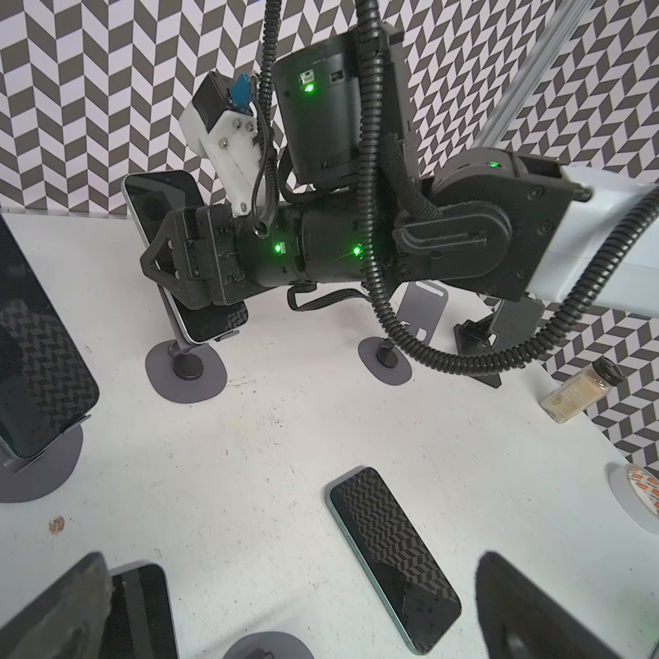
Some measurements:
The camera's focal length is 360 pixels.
finger alignment to the phone: 11.2 centimetres to the left / 6.0 centimetres up
the phone depth along approach from fingertips: 30.2 centimetres
